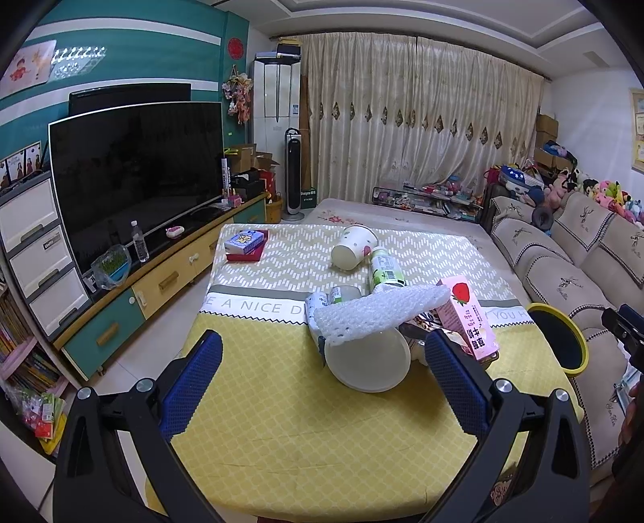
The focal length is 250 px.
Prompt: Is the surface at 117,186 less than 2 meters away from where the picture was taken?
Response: Yes.

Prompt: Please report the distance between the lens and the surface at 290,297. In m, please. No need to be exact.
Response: ~0.39 meters.

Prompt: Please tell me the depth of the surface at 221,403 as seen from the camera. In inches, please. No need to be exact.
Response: ~9 inches.

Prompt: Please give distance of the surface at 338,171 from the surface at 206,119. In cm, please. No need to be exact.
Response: ~171 centimeters.

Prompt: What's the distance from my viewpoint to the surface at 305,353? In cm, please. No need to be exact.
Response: ~30 centimeters.

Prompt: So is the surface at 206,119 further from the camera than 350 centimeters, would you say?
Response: No.

